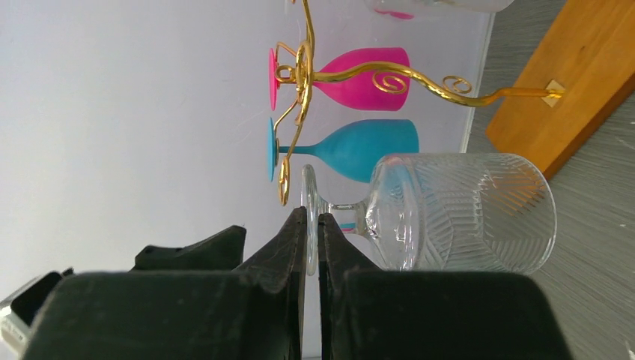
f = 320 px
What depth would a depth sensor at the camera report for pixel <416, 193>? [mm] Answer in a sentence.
Pixel <416, 193> sits 146 millimetres from the camera.

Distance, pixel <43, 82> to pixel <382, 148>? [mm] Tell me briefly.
Straight-line distance, pixel <43, 82> to pixel <382, 148>: 524 millimetres.

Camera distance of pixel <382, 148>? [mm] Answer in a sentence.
Pixel <382, 148> is at a depth of 361 millimetres.

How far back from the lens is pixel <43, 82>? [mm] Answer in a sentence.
Pixel <43, 82> sits 492 millimetres from the camera.

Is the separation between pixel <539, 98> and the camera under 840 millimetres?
Yes.

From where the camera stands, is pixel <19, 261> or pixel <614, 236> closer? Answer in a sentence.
In the depth comparison of pixel <19, 261> and pixel <614, 236>, the closer one is pixel <614, 236>.

